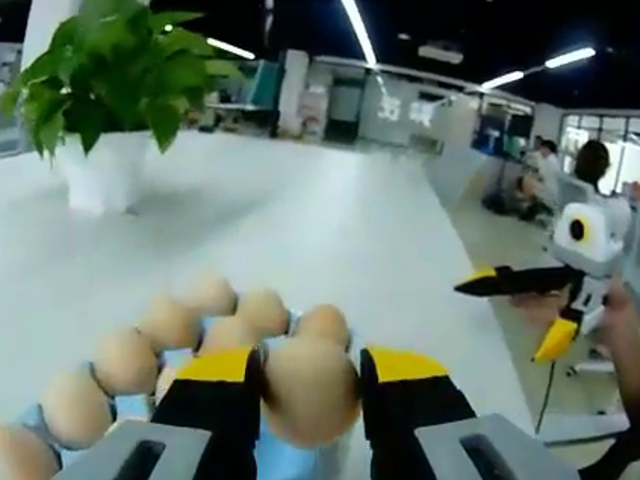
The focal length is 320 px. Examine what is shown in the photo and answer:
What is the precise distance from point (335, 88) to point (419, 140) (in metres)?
1.831

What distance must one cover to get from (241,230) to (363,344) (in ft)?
0.863

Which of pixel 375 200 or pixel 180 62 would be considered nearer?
pixel 180 62

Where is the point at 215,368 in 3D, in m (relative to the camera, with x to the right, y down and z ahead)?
(-0.032, 0.041, 0.091)

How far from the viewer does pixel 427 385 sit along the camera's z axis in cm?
7.9

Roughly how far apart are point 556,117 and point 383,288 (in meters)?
6.438

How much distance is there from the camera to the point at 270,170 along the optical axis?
0.862 meters

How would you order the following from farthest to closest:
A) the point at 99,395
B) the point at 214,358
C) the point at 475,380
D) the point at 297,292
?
1. the point at 297,292
2. the point at 475,380
3. the point at 99,395
4. the point at 214,358

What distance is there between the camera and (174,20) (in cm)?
33.0

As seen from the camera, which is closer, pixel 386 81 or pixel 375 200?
pixel 375 200

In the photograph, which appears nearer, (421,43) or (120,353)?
(120,353)

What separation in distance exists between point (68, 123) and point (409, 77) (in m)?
5.908

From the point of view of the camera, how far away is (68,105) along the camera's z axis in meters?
0.277

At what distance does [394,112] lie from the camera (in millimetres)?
5415

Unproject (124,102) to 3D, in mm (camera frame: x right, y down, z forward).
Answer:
(-249, -168, 325)

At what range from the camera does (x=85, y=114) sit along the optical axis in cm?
29.2

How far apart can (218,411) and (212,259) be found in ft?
1.042

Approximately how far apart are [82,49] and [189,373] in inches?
14.96

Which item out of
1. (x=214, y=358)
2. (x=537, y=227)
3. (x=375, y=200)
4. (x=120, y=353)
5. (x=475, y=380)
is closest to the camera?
(x=214, y=358)

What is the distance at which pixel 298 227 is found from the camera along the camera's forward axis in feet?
1.667

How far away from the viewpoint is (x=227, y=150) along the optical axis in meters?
1.048

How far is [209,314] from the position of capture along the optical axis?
0.718ft

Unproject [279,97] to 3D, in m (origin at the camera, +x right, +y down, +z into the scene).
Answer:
(-0.207, -0.725, 1.522)
